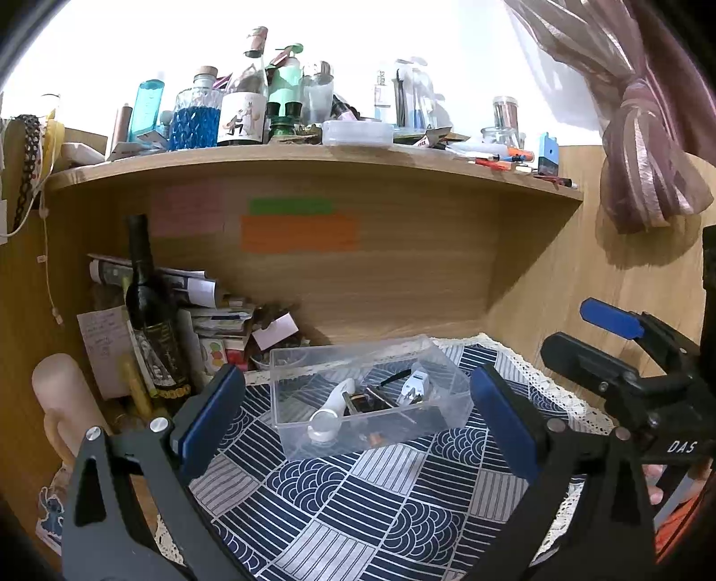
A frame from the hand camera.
Input: i need the depth for the point at (224, 495)
Output: ~21.0 cm
Input: I want to know how far the point at (405, 428) is from the point at (388, 150).
Output: ~31.4 cm
Input: Which one's further back, the point at (325, 95) or the point at (228, 237)?
Output: the point at (228, 237)
Input: Let me know the depth of the point at (388, 150).
Output: ~23.8 cm
Input: 20 cm — is the point at (452, 97) closer than that to the camera? True or false?
Output: false
Input: What distance is the point at (405, 428) from the camera at?
Output: ~30.5 cm
Input: What distance separates the point at (227, 264) from the camera?
Output: ~44.1 cm
